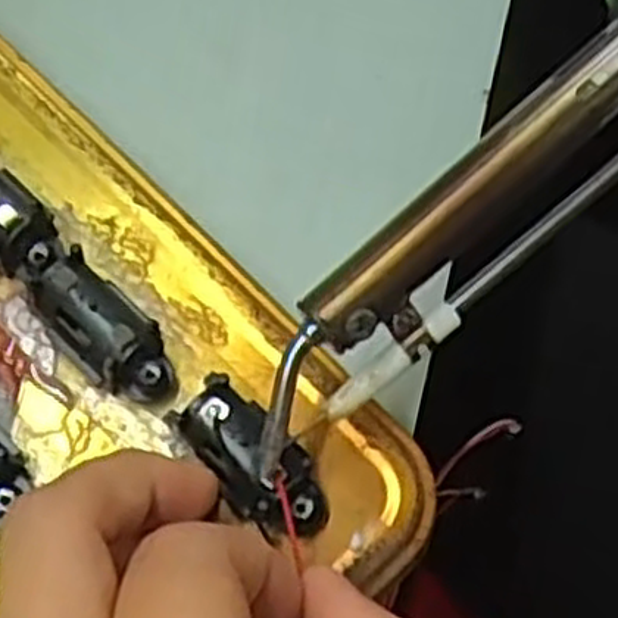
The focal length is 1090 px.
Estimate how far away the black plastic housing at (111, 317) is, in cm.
22.4
